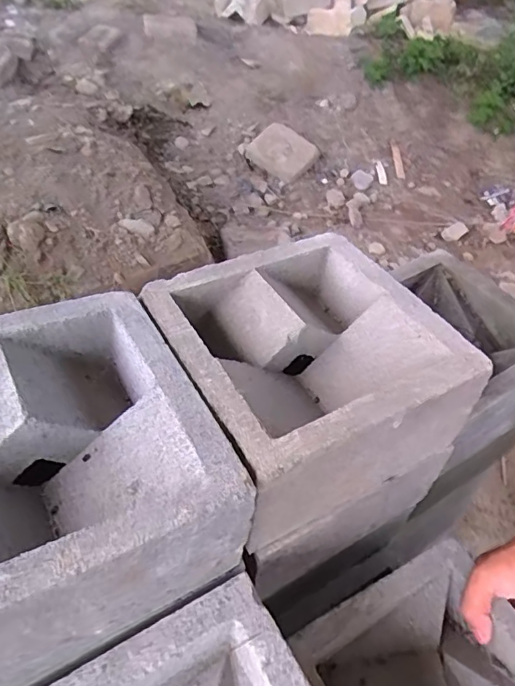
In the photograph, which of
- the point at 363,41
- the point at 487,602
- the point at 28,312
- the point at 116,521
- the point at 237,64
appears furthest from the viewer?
the point at 363,41

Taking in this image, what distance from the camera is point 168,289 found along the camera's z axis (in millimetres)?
405

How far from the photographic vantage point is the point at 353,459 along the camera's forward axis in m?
0.347

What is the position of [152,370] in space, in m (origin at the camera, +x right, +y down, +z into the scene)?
(-0.069, 0.018, 0.337)

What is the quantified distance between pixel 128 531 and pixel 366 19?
8.312 feet

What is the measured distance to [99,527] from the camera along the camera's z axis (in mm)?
256

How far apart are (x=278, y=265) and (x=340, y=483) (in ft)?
0.628

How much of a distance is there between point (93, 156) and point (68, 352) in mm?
1014

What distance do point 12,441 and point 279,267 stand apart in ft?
0.832

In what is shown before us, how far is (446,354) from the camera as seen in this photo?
377mm

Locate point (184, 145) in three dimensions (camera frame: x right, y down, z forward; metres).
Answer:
(-0.243, -0.662, 1.708)

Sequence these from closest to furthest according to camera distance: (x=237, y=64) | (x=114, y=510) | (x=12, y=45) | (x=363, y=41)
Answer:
(x=114, y=510) < (x=12, y=45) < (x=237, y=64) < (x=363, y=41)

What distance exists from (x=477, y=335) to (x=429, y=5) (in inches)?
92.07

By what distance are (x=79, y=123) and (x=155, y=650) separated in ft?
4.328

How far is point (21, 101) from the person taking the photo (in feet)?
4.441

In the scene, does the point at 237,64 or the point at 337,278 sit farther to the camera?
the point at 237,64

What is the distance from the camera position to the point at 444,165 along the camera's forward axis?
6.446ft

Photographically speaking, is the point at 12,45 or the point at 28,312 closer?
the point at 28,312

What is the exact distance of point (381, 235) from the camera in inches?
63.49

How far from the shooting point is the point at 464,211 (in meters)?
1.784

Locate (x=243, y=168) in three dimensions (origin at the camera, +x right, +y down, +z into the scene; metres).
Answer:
(-0.047, -0.599, 1.747)

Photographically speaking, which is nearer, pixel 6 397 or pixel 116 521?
pixel 116 521

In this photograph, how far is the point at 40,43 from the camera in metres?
1.582
